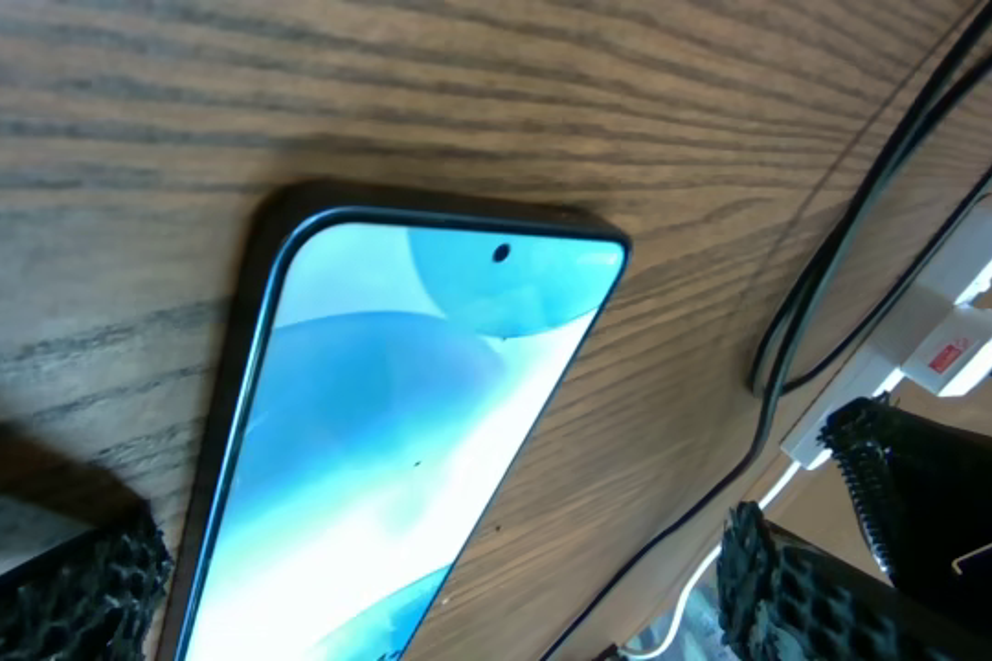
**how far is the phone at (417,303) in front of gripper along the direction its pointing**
0.013 meters

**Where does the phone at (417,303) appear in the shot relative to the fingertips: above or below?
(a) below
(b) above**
(b) above

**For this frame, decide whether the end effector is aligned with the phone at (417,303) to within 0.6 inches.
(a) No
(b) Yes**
(a) No

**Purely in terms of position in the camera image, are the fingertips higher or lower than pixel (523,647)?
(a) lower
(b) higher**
(b) higher

